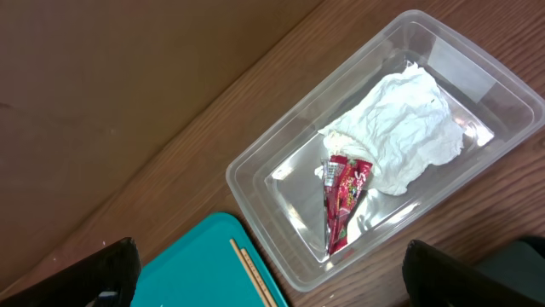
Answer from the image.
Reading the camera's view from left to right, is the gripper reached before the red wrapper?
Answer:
Yes
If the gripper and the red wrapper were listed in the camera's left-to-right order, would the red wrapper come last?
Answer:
Yes
